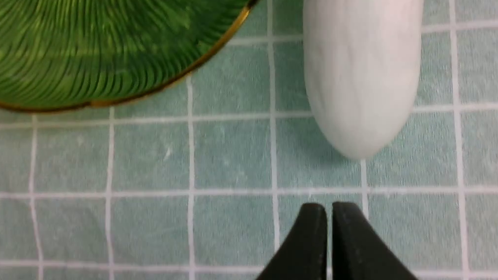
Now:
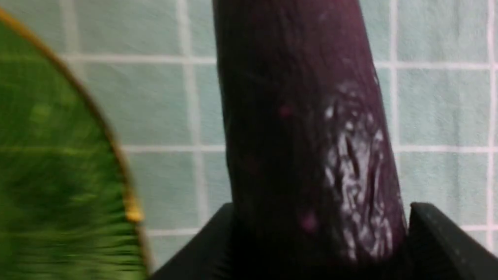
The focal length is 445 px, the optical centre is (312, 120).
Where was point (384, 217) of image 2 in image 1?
moved
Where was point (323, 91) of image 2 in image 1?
moved
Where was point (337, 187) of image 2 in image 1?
moved
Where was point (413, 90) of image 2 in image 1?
out of view
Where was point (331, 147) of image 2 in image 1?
moved
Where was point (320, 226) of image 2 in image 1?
moved
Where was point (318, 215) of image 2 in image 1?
moved
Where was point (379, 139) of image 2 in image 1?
moved
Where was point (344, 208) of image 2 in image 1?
moved
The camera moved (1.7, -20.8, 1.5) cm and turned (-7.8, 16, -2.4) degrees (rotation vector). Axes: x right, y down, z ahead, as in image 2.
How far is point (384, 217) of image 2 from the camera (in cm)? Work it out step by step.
Match in image 1: it moved, so can't triangulate
Depth by eye: about 8.4 cm
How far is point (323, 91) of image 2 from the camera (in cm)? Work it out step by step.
Match in image 1: it moved, so can't triangulate
Depth by eye: about 8.2 cm
